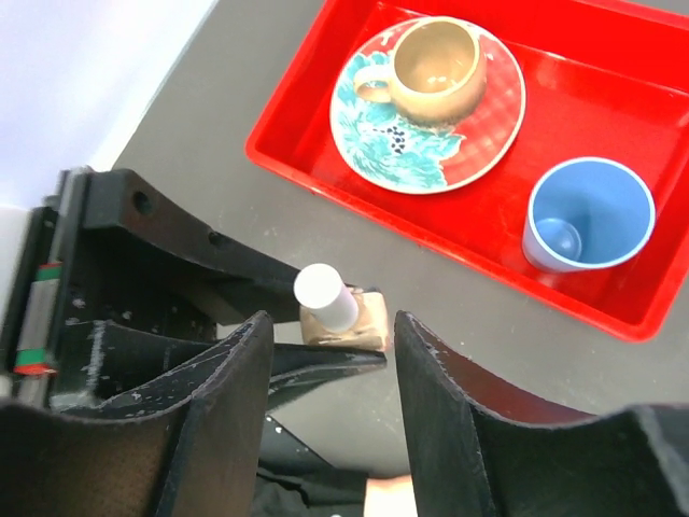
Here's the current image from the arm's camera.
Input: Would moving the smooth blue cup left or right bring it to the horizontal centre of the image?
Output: left
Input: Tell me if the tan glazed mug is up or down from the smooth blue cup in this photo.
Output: up
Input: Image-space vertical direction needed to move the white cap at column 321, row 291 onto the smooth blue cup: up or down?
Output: up
